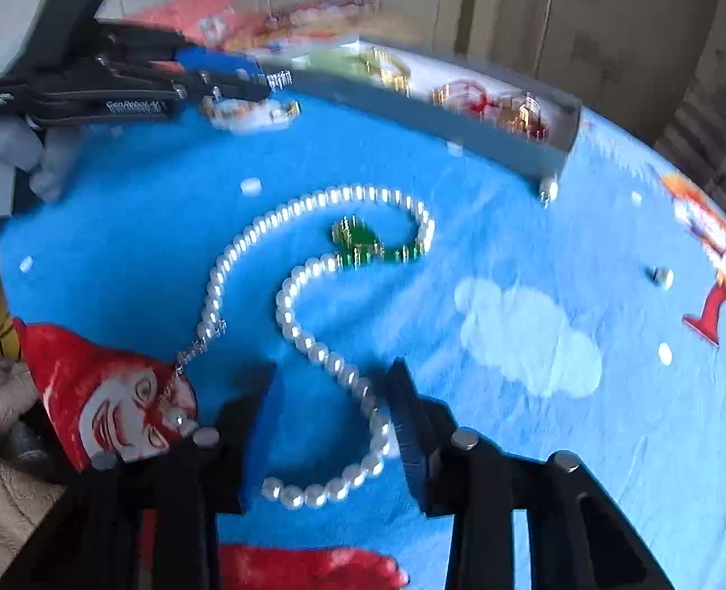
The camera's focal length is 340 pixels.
How far away does the point at 398,83 sit from the point where this was shot, in meters?
0.308m.

Give the depth of the point at 519,306 relative to the camera. Give it in meters.
0.158m.

For the point at 82,322 and the point at 70,234, whose distance to the camera is larger?
The point at 70,234.

Looking at this photo, is the point at 99,291 or the point at 558,77 farther from where the picture was taken?
The point at 558,77.

Measure the straight-line distance from the point at 70,234 to the point at 558,77. Give it in meters.
1.225m.

Estimate the distance between the camera and the point at 195,399. Give it in meters.
0.121m.

Judging from the image, how far is the point at 195,399 from the point at 398,83, in meters?
0.337m.

